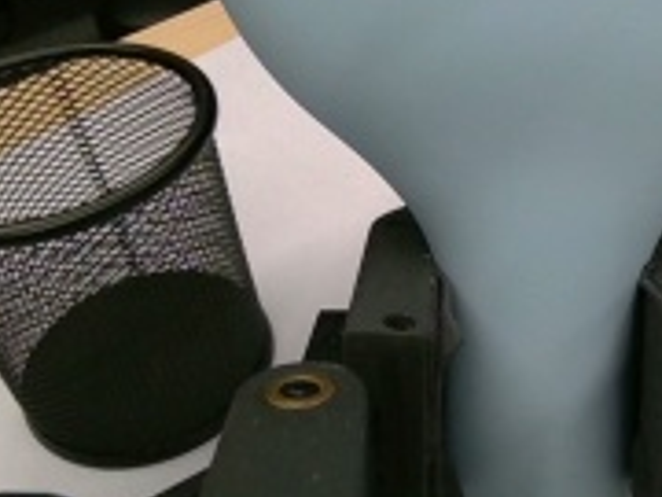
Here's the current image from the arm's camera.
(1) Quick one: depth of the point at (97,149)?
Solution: 276 mm
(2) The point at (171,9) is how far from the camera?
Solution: 1004 mm
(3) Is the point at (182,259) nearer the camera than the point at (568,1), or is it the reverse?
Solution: the point at (568,1)
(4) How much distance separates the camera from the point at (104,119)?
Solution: 269 mm
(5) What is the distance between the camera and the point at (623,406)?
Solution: 90 mm
